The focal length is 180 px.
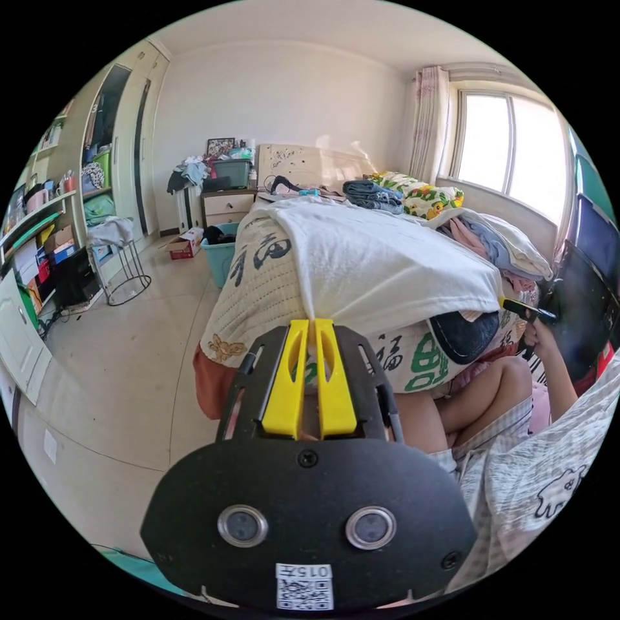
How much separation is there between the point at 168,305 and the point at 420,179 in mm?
2630

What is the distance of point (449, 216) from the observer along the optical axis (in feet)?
1.73

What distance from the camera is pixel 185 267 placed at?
108.7cm

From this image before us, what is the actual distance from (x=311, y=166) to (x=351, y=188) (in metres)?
1.42

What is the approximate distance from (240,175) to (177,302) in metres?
1.44

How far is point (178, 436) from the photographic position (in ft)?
1.16

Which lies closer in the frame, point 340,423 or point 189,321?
point 340,423

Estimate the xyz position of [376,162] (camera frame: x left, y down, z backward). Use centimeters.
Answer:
(-86.6, -205.4, -181.1)

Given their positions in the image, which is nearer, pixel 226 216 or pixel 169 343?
pixel 169 343

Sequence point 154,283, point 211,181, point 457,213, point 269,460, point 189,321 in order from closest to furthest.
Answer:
point 269,460, point 457,213, point 189,321, point 154,283, point 211,181

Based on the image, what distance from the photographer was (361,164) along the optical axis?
5.918 ft

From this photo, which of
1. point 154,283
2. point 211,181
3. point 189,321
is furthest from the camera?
point 211,181

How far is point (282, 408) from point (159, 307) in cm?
104.7

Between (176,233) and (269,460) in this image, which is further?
(176,233)

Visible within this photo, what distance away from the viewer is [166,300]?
0.79m

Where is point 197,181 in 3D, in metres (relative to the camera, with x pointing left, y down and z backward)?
(1.039, -1.218, -1.161)

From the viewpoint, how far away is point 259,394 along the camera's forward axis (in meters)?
0.07

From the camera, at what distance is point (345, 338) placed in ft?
0.34

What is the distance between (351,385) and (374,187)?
907mm

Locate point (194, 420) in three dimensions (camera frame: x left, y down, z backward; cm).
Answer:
(33.7, 30.0, -40.2)

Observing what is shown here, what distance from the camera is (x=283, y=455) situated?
46 millimetres

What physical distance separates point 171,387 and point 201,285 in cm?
65.5
